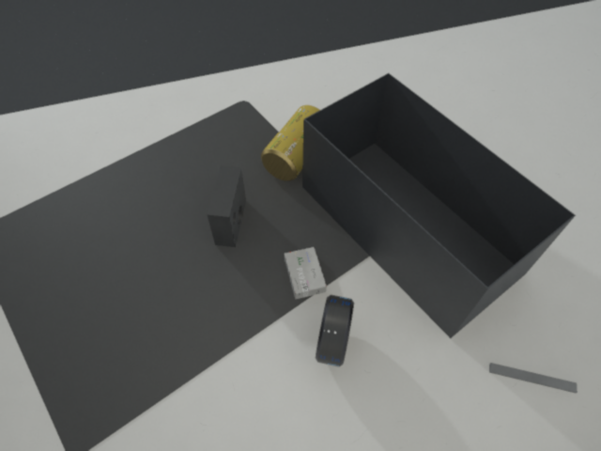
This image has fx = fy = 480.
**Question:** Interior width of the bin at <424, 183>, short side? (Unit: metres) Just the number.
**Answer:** 0.156

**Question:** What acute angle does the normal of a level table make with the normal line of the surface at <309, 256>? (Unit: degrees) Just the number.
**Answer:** 0

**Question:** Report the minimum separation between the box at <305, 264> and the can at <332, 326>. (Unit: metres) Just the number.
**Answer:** 0.031

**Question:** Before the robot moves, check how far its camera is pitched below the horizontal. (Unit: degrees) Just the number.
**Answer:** 56

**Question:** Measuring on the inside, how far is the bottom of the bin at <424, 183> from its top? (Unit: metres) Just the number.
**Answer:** 0.148

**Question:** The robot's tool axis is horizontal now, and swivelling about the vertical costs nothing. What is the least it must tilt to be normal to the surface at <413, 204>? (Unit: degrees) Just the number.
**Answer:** 90

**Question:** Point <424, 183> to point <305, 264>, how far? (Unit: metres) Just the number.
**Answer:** 0.248

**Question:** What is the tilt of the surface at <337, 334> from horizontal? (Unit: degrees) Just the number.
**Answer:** 27

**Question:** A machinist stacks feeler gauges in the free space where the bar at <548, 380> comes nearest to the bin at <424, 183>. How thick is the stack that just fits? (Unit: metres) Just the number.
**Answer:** 0.053

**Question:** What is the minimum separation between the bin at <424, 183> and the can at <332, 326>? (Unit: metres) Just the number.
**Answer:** 0.086

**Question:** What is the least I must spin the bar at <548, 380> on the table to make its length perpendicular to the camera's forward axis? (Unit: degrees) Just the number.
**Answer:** 14

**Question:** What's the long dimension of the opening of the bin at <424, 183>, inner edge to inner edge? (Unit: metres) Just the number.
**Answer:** 0.319

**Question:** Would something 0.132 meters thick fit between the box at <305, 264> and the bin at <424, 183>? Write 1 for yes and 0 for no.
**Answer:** 0

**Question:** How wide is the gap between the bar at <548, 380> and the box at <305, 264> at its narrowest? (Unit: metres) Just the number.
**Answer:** 0.232

